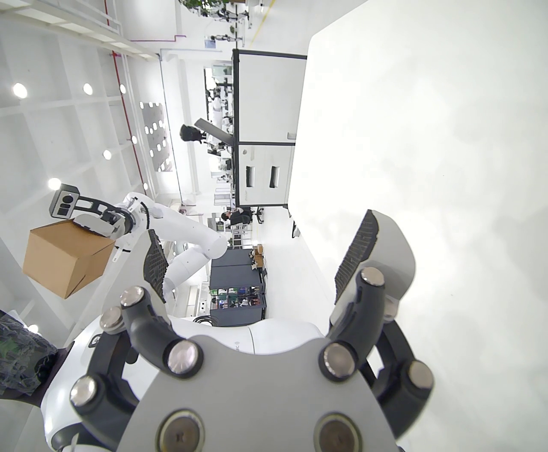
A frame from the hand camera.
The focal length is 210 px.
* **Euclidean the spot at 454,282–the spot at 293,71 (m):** 0.978
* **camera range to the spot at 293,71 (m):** 0.874
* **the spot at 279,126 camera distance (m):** 0.971
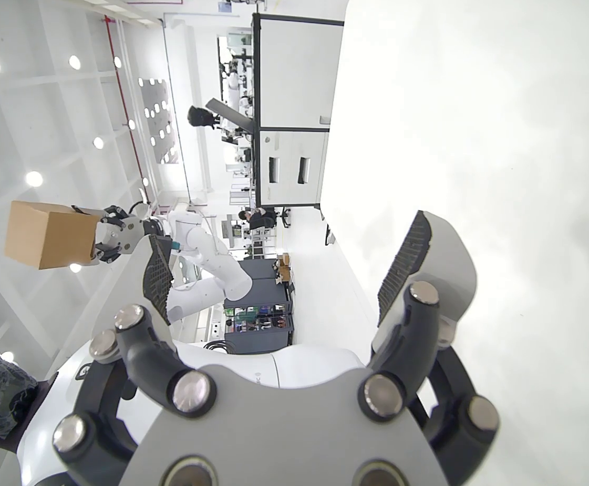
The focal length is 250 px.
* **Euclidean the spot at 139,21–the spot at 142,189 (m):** 4.540
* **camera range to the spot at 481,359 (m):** 0.284
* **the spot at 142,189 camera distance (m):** 7.414
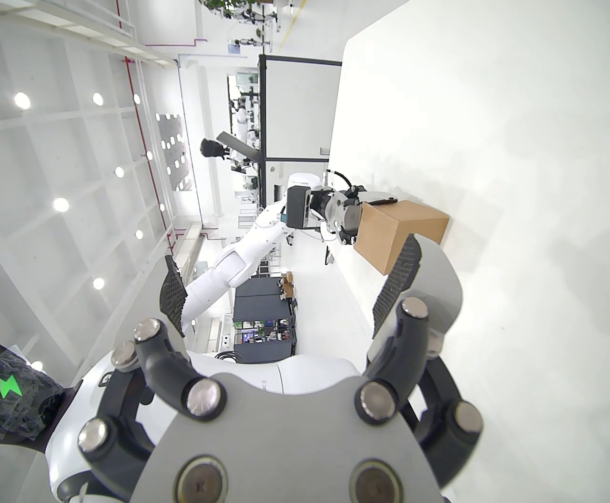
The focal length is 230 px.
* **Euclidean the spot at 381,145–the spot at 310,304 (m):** 4.009
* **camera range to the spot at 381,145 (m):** 0.448
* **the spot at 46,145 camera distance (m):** 4.068
